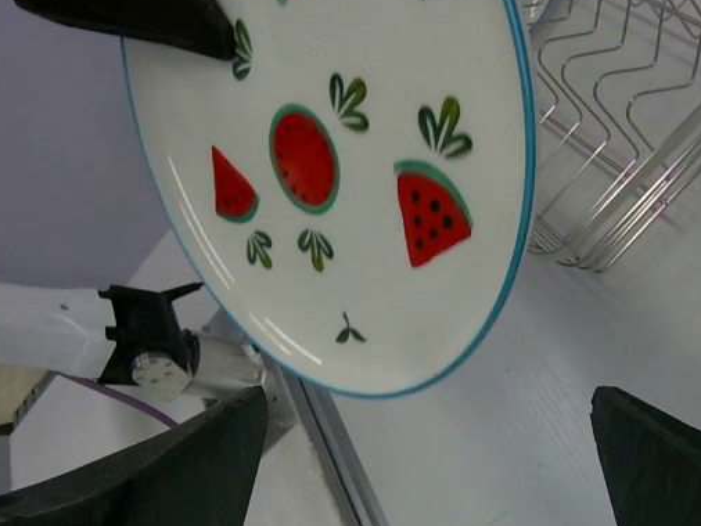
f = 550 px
Query: If an object at the centre and the dish rack @ (655, 68) were listed from right to left, would the dish rack @ (655, 68) be listed after or before the centre object?
Result: before
Query: If this picture were projected onto a screen, which side would the dish rack @ (655, 68) be on for the audience in front: right or left?
Result: right
